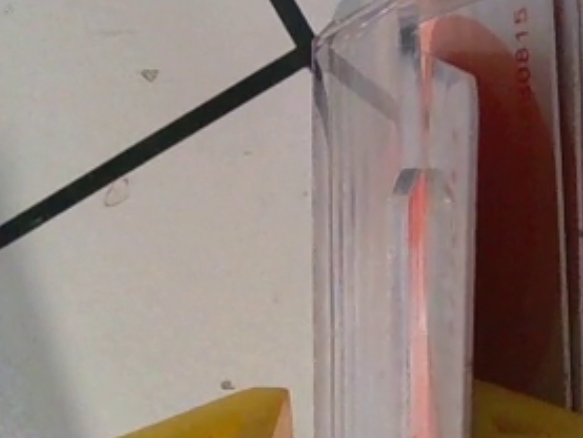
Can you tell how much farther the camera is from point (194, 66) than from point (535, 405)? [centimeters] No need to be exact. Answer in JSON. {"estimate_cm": 7}
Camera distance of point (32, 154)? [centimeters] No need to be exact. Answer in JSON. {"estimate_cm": 16}
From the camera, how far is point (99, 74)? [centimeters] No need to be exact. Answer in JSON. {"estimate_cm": 16}
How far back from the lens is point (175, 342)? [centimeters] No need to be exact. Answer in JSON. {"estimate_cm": 16}
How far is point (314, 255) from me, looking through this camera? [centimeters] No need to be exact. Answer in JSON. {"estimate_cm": 15}
